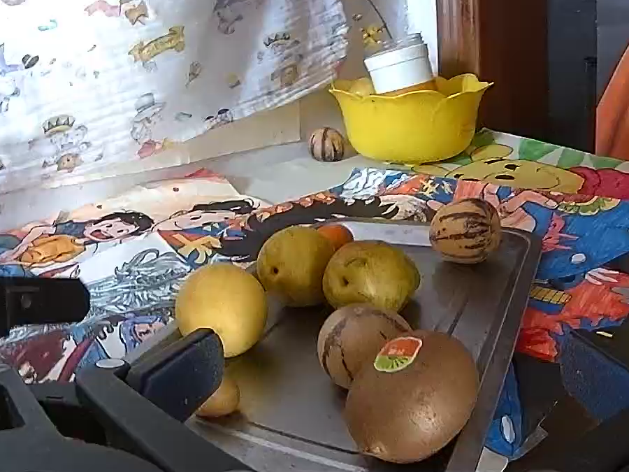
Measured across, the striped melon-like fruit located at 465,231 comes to 2.1 in.
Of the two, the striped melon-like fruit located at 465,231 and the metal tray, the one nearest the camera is the metal tray.
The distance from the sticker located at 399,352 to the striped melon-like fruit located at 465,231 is 6.9 in.
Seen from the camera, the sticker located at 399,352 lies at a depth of 8.1 in.
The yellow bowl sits 24.7 in from the camera.
